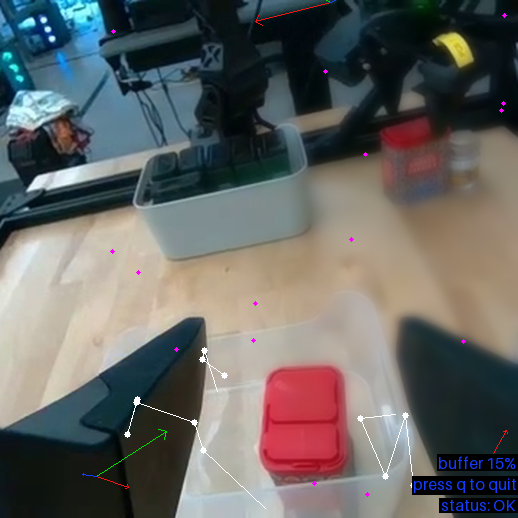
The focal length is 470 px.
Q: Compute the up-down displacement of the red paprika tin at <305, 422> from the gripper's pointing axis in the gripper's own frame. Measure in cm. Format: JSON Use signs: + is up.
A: {"up_cm": -12}
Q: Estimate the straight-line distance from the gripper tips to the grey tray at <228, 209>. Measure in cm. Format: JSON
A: {"value_cm": 40}
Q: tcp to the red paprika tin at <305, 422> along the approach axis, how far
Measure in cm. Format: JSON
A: {"value_cm": 12}
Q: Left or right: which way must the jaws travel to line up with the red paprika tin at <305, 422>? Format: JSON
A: {"value": "right"}
